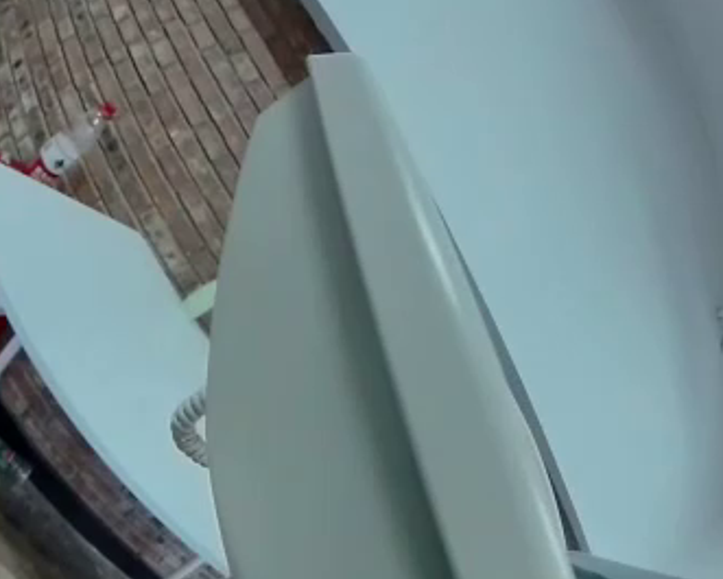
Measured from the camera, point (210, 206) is 892 mm away.
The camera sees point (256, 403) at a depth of 82 mm.
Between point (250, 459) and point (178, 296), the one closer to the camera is point (250, 459).
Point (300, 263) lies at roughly 92 mm from the camera.
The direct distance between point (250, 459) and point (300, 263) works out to 52 mm.
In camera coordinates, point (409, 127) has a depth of 858 mm.
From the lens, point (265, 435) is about 77 mm away.
